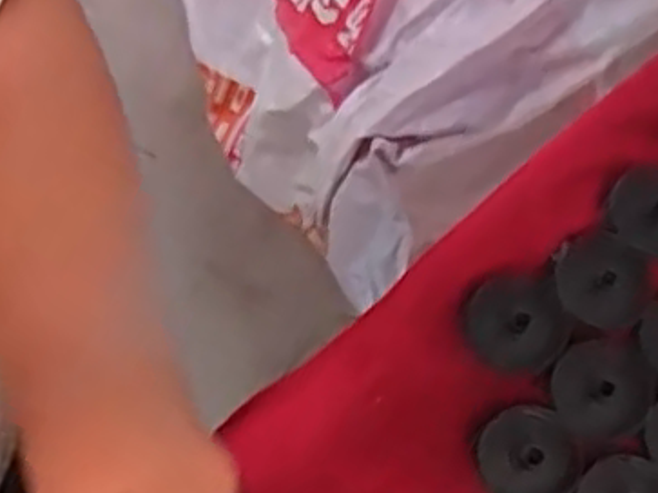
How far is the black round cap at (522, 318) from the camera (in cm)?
34.0
